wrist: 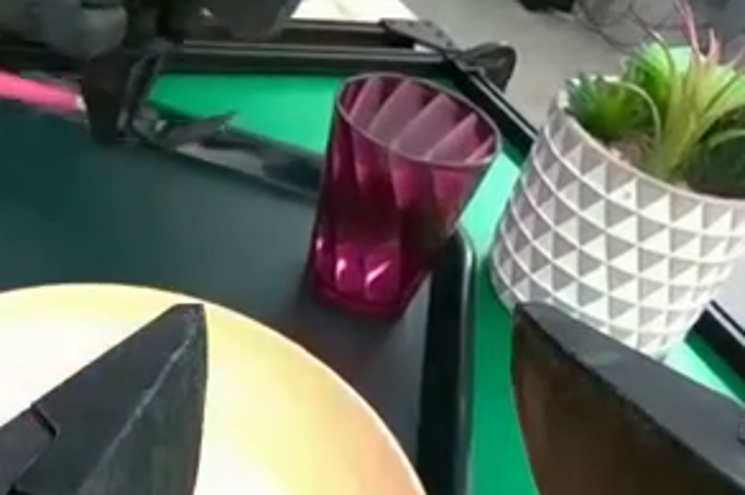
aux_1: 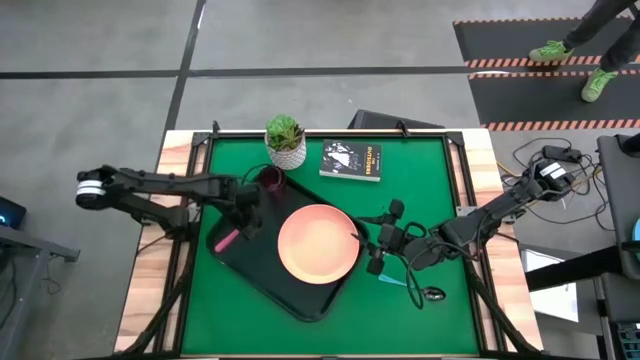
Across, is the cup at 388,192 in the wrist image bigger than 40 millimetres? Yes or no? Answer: yes
